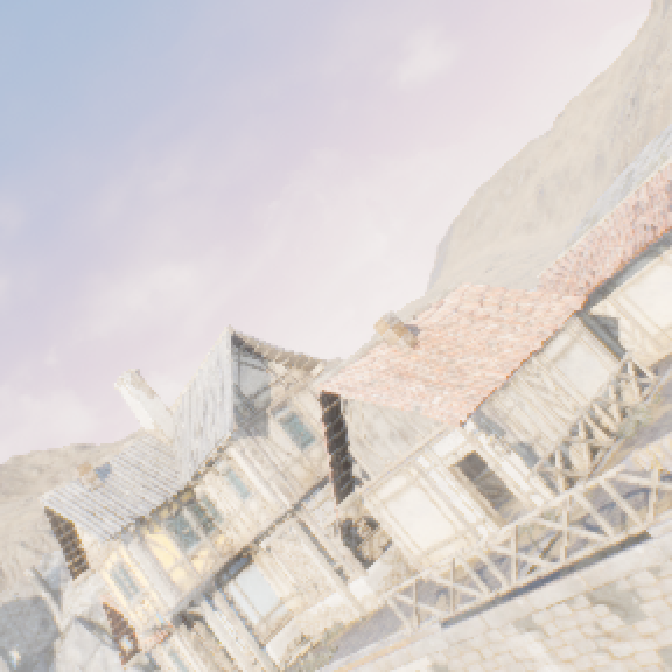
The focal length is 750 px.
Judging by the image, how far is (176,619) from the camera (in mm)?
28793

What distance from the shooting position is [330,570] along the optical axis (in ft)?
81.9

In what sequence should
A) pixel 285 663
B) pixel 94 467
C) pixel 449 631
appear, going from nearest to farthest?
pixel 449 631, pixel 285 663, pixel 94 467

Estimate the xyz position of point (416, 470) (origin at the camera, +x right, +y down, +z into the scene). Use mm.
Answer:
(2012, 3482, 20912)

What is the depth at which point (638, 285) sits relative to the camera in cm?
2475

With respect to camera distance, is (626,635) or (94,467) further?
(94,467)

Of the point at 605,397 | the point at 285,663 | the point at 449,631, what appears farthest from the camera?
the point at 285,663

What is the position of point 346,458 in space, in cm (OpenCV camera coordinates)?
(15, 340, 2209)

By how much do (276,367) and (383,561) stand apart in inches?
293

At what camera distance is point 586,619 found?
1456 cm

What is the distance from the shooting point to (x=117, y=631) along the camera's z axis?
32.7m

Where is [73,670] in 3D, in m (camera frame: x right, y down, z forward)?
(-22.20, 27.44, 63.08)

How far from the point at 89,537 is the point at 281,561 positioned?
7271 millimetres

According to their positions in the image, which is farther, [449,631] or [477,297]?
[477,297]

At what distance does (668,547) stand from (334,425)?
1023 centimetres

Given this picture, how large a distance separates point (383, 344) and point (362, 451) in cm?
314

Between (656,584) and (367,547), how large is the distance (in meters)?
13.2

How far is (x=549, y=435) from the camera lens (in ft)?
63.8

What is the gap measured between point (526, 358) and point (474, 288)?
5.29 metres

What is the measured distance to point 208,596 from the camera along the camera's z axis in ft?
90.3

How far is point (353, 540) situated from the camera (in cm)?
2533

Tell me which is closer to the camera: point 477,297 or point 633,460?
point 633,460

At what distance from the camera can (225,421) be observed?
24667 mm
